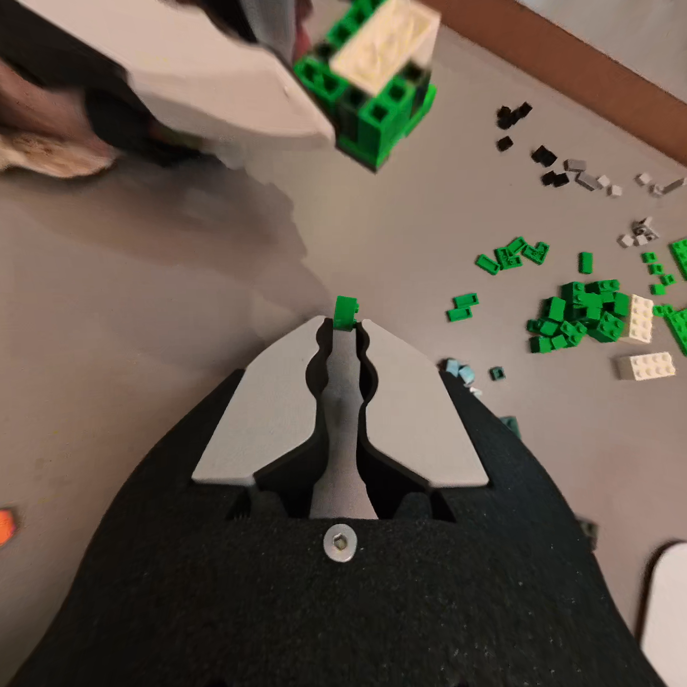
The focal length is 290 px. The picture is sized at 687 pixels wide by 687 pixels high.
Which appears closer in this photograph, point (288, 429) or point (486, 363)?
point (288, 429)

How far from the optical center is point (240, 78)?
7.6 cm

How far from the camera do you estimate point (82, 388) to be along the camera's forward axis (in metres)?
0.159

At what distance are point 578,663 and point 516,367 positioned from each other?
7.10 inches

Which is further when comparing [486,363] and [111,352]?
[486,363]

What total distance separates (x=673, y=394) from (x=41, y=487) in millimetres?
398

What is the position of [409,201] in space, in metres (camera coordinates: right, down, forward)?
(0.046, -0.100, 0.204)

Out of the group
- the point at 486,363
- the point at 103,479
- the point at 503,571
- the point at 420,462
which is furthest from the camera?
the point at 486,363

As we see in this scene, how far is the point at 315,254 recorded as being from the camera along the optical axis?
0.619ft

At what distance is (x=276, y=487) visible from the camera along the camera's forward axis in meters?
0.066

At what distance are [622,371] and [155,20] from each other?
0.294 metres

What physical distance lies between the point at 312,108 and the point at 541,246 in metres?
0.201

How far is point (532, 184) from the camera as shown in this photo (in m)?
0.220

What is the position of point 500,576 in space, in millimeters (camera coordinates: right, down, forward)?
(25, 37, 46)

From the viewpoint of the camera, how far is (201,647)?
39mm

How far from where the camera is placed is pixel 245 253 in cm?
18.3

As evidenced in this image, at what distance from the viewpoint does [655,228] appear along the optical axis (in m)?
0.228

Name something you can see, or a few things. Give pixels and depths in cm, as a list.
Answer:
- small green brick (345,312): 14.0 cm
